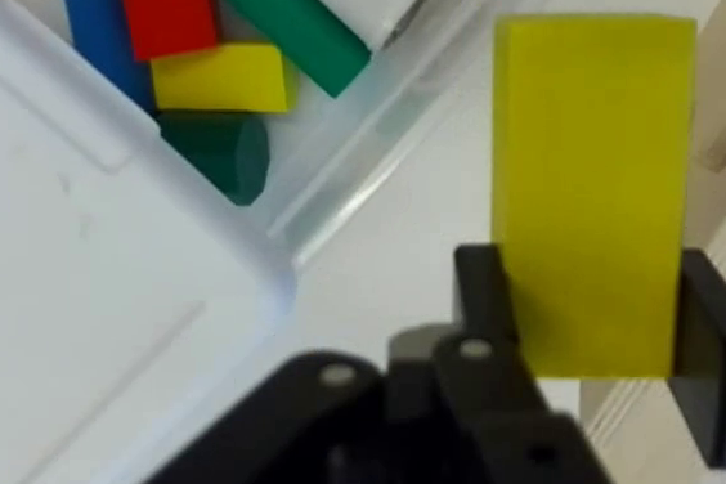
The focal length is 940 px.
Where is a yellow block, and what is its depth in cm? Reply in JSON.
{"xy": [596, 71], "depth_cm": 14.9}
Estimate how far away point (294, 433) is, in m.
0.107
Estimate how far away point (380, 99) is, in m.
0.408
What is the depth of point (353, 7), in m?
0.372
